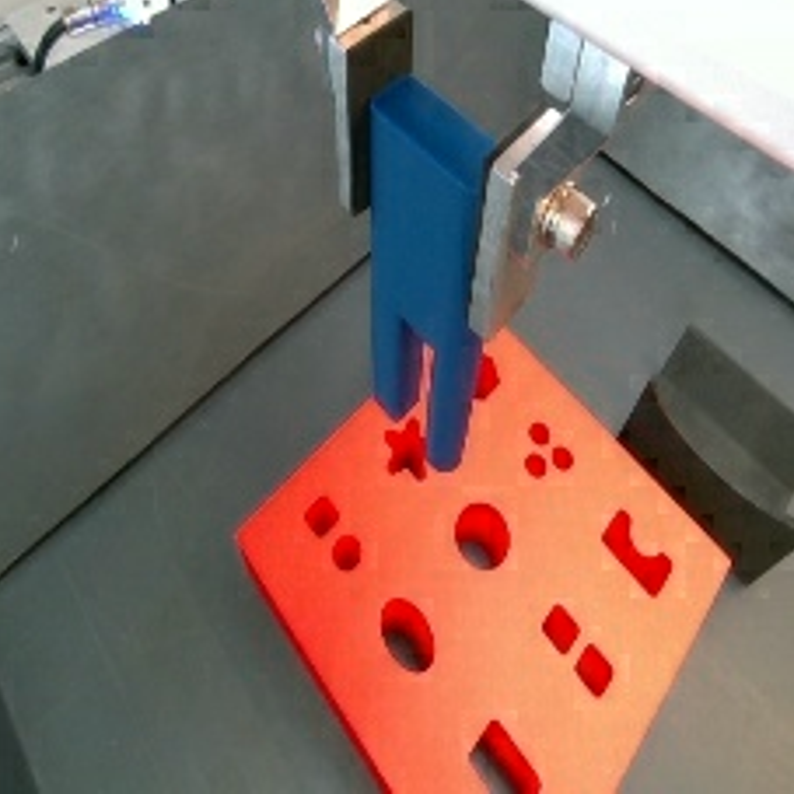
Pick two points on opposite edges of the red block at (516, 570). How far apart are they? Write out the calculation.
Physical span ~ 23.0 cm
Opposite edges: (349, 729), (631, 462)
Span in the image = sqrt((631 - 349)**2 + (729 - 462)**2) = 388 px
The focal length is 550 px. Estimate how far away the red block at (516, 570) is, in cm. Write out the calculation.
Depth = focal length * physical span / span in the image = 550 * 23.0 / 388 = 32.6 cm
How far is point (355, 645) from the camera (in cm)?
32.2
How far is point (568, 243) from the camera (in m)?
0.12
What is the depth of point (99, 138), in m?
0.39
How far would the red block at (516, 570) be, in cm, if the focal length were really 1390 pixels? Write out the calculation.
Depth = focal length * physical span / span in the image = 1390 * 23.0 / 388 = 82.4 cm
